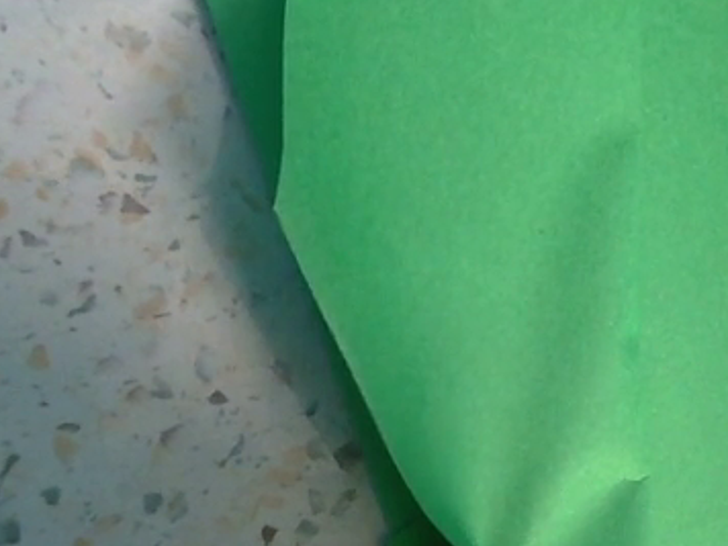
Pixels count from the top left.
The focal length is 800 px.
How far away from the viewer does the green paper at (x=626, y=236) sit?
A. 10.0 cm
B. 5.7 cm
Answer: A. 10.0 cm
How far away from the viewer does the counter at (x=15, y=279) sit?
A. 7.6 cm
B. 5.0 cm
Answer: A. 7.6 cm
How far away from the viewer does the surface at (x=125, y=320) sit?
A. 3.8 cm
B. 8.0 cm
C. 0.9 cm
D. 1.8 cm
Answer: B. 8.0 cm
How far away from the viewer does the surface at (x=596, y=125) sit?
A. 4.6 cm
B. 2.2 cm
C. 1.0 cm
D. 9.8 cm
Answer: D. 9.8 cm
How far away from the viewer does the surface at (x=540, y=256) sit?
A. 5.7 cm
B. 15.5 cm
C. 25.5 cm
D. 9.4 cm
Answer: D. 9.4 cm
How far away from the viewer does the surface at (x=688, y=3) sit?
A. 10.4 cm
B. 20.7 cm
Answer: A. 10.4 cm
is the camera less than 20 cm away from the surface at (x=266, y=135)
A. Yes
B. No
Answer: A. Yes
